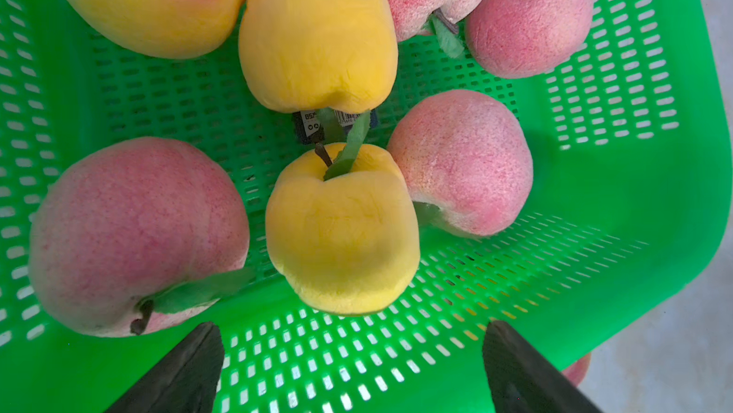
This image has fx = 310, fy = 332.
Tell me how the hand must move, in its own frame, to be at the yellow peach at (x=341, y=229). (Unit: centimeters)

0.3 centimeters to the left / 1.7 centimeters up / 3.0 centimeters forward

